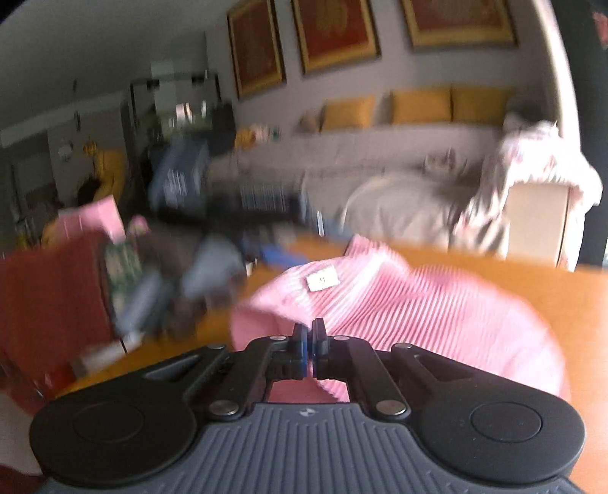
### Compared with pixel 95,433, is pixel 190,71 closer to the camera?
No.

### Compared with pixel 154,94, is pixel 439,95 closer to the camera?
Yes.

### Compared with pixel 495,134, is pixel 313,181 closer to the camera?
No.

### How far away does pixel 167,176 sit from the point where this was shot? No need to be exact. Say it as you would aloud.
Twenty-one centimetres.

### Can you measure pixel 167,176 to pixel 154,94? No need to be exact. Say it as you would aloud.
Three hundred thirty centimetres.

### What's the spatial distance between pixel 495,134 and pixel 313,181? No need to be exact. Say it as you would aloud.
One hundred five centimetres.

### In three-dimensional space, how far apart are pixel 190,71 and pixel 439,95? No need to be exact. Say it as you would aloud.
Two hundred eighty-eight centimetres.

